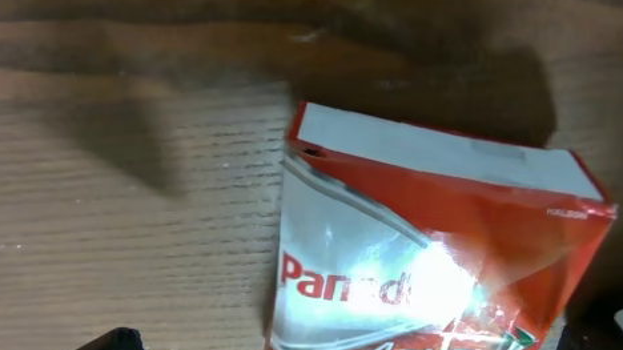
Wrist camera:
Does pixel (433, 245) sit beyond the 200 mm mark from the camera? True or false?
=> false
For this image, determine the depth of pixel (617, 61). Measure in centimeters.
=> 10.4 cm from the camera.
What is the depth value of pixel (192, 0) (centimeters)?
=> That's 10.4 cm.
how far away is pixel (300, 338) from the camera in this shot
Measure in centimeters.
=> Around 9.7 cm.
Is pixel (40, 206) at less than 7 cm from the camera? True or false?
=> false
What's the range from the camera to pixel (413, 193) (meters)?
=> About 0.084 m from the camera.
